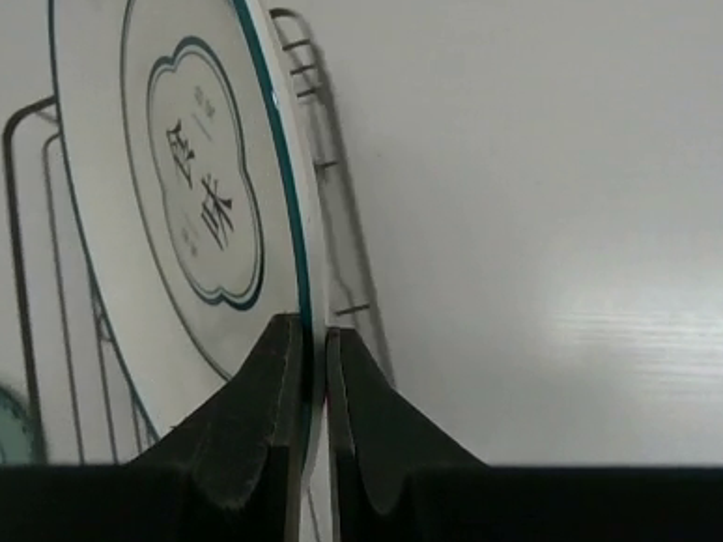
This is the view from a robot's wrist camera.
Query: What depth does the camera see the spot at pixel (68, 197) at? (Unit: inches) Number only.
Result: 24.9
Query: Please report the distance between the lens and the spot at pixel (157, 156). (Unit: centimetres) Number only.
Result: 23.8
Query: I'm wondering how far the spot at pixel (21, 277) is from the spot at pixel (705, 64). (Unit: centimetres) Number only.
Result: 56.7
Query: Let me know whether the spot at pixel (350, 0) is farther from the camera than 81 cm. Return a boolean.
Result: false
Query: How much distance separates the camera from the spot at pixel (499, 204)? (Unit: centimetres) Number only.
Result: 52.2
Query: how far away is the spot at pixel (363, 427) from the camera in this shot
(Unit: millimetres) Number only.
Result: 93
